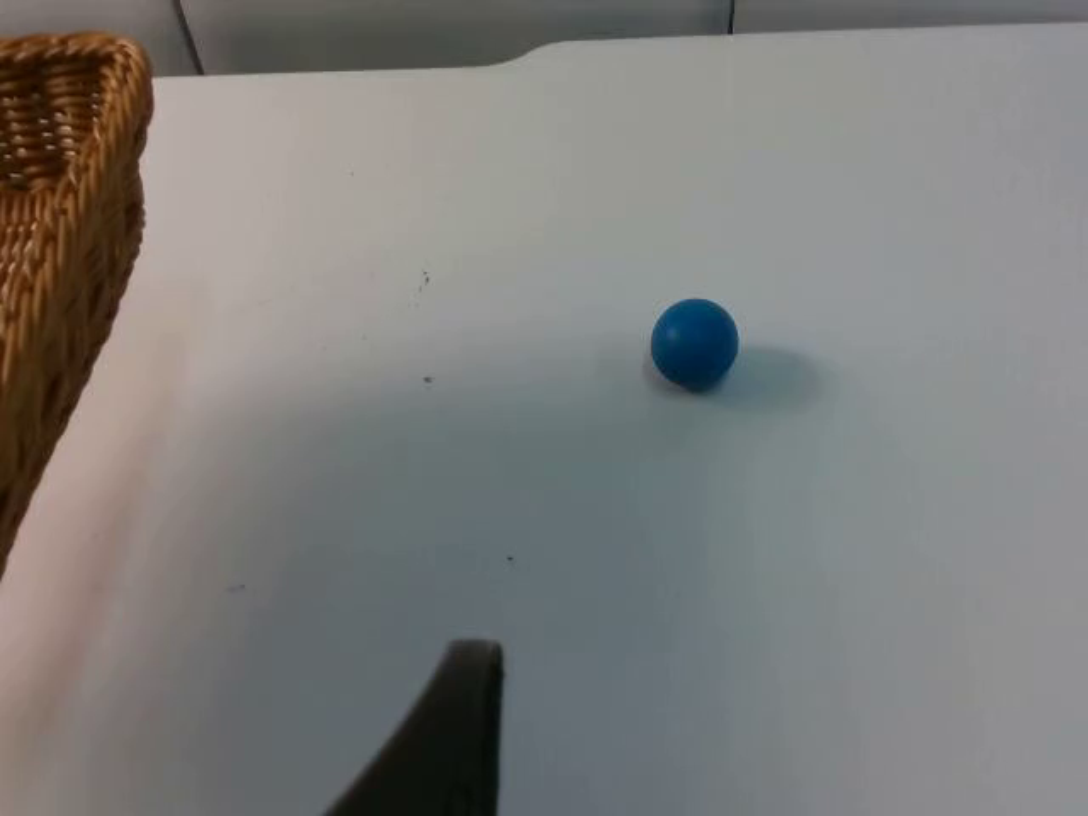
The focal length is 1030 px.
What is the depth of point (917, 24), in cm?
76.3
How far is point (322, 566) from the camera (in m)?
0.467
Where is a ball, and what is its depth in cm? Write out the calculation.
Pixel: (694, 342)
Edge pixels: (694, 300), (694, 393)
Size in the image = 393 - 300 = 93 px
Real size ≈ 4.7 cm
Distance = focal length · real size / size in the image = 1030 · 4.7 / 93 = 52.1 cm
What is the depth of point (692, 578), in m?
0.452
